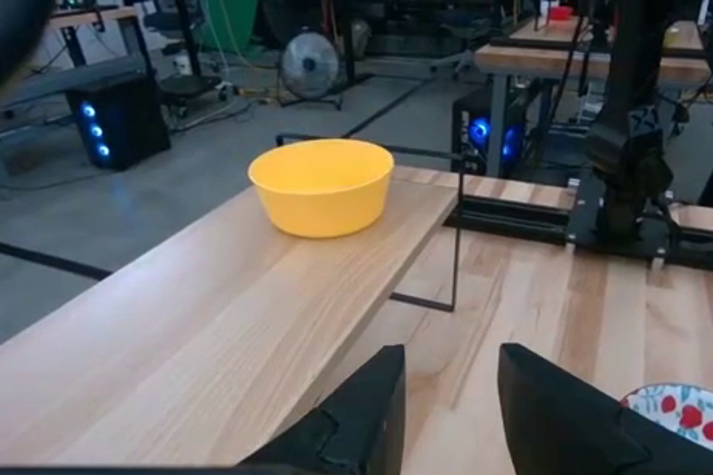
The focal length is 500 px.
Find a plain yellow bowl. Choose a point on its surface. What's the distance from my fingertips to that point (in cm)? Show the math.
Where the fingertips would meet: pixel (457, 370), depth: about 11.0 cm
Plain yellow bowl: pixel (331, 168), depth: about 43.8 cm
Forward = object depth - fingertip depth = 43.8 - 11.0 = 32.8 cm
Right of the fingertips: about -8.0 cm
Down from the fingertips: about -11.9 cm
Distance = sqrt(forward^2 + right^2 + down^2) = sqrt(32.8^2 + (-8.0)^2 + (-11.9)^2) = 35.8 cm
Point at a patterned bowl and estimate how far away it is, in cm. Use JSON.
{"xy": [690, 409], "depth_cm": 38.7}
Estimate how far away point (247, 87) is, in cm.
441.3
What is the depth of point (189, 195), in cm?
280.3
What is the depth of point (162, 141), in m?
3.361
